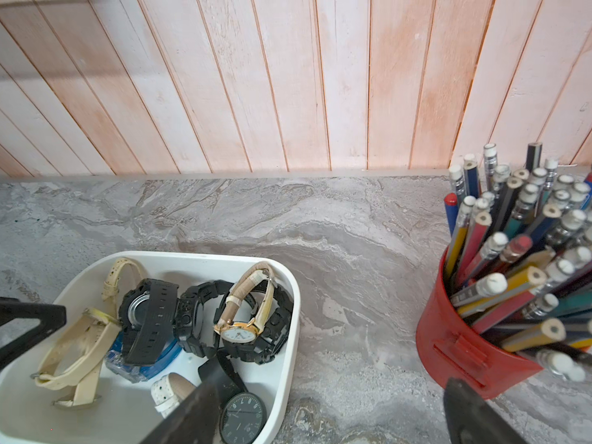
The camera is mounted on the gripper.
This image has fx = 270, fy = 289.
Input: Is the box seen at <285, 379> located on the left relative to the gripper in this image? (Y/N)
Output: Y
Input: Please estimate the fingertips' distance from the red cup seen at <458, 338>. Answer in cm. Write numbers in words.
Output: twelve centimetres
Input: What forward advance puts the fingertips level with the box seen at <285, 379>? Answer in cm. Write numbers in words.
Output: eight centimetres
